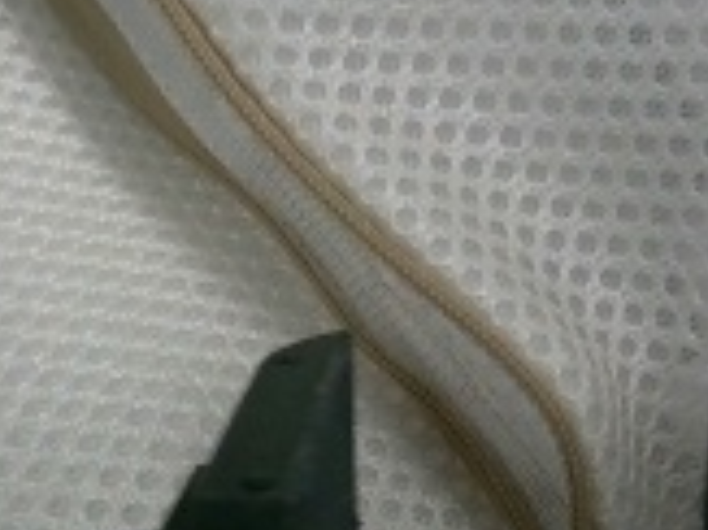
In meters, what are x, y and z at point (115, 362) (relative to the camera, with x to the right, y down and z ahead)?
(-0.024, 0.010, 0.100)

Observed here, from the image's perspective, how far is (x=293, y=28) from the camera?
98 mm

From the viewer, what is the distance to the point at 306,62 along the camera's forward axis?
9.8cm

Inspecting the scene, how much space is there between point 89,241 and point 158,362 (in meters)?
0.016

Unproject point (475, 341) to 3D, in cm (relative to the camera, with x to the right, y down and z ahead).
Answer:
(1.2, 0.7, 9.2)

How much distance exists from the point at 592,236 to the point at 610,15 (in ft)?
0.087

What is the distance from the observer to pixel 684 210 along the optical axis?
0.088 m

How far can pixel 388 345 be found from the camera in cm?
9.8

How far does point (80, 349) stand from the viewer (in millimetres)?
100

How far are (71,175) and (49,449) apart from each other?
3.1 cm

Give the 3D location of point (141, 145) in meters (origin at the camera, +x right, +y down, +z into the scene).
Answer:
(-0.023, -0.013, 0.109)

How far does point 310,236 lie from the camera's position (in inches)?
3.97

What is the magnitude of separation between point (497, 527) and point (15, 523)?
0.047m

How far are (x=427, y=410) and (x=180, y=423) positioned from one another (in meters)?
0.025

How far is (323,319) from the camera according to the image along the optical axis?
102mm

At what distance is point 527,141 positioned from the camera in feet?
0.303

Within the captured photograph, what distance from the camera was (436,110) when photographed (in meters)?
0.095

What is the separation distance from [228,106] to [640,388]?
0.167 feet
